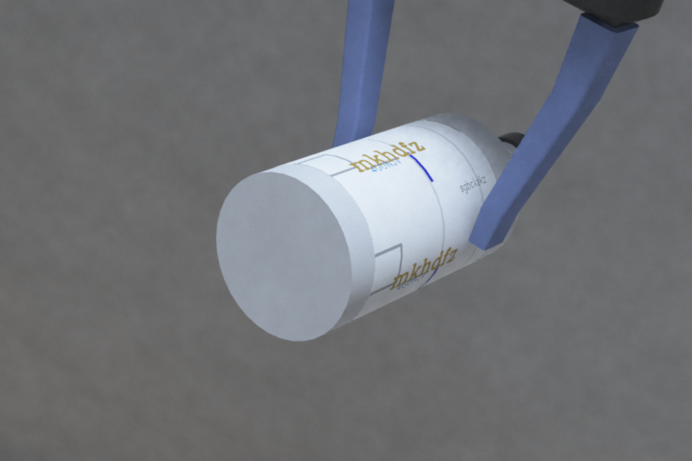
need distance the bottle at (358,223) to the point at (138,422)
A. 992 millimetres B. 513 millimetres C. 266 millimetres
A.
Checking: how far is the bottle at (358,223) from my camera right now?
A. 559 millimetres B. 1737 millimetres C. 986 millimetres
A.
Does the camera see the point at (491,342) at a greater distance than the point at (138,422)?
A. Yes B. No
B.
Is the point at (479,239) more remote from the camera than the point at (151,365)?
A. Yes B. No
B.
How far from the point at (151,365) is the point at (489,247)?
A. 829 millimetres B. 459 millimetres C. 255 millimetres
A.
